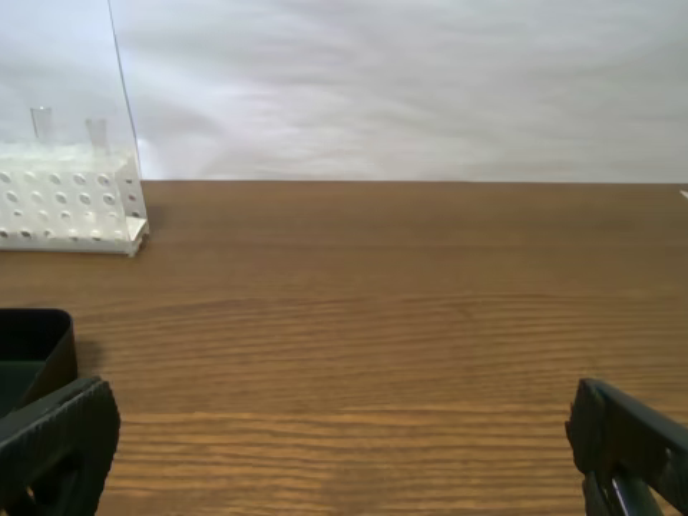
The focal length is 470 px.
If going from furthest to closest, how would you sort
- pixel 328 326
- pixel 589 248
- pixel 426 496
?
1. pixel 589 248
2. pixel 328 326
3. pixel 426 496

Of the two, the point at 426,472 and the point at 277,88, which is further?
the point at 277,88

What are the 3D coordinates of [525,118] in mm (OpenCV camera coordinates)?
(236, -182, 610)

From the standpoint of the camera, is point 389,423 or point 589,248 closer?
point 389,423

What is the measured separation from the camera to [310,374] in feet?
1.095

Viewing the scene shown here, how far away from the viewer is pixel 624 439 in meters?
0.078

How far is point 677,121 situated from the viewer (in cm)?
62.6

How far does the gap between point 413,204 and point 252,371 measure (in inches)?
12.77

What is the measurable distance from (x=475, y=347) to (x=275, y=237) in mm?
238

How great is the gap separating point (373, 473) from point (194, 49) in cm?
49.0

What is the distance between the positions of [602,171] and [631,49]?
15.9 cm

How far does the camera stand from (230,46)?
539mm

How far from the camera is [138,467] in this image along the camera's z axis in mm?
267

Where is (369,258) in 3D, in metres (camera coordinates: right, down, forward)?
(0.025, 0.001, 0.469)

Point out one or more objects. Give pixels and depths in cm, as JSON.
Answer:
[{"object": "rack", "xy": [33, 208], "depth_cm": 43.1}]

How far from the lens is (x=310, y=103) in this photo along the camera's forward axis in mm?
581

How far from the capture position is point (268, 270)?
0.445m

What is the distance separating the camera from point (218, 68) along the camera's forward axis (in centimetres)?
55.1
